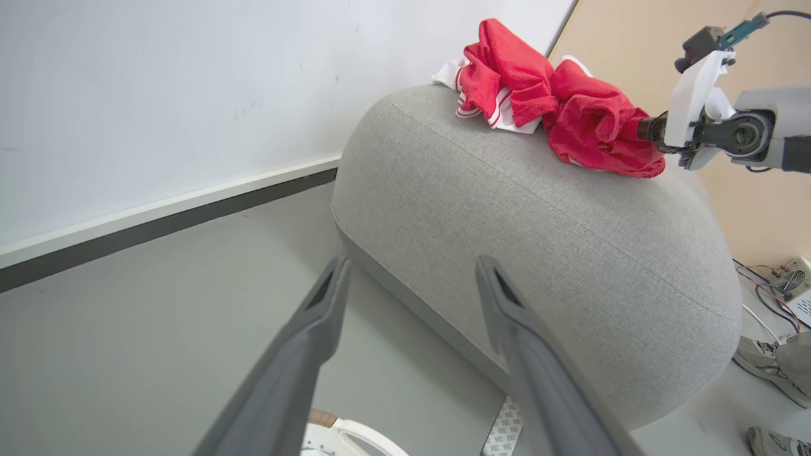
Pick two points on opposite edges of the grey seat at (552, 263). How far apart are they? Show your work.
Real size ~ 53.4 cm
Opposite edges: (334, 189), (740, 328)
Apparent size = sqrt((740 - 334)**2 + (328 - 189)**2) = 429 px
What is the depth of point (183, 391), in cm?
38.2
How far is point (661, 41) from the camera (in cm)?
111.0
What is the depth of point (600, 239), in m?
0.332
